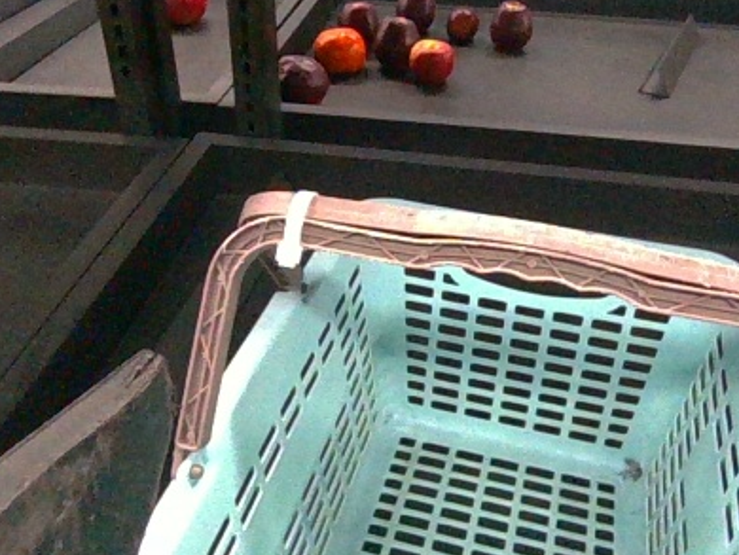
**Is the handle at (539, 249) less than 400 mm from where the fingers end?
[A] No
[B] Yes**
[B]

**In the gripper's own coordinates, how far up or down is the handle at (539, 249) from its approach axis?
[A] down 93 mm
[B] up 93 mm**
[A]

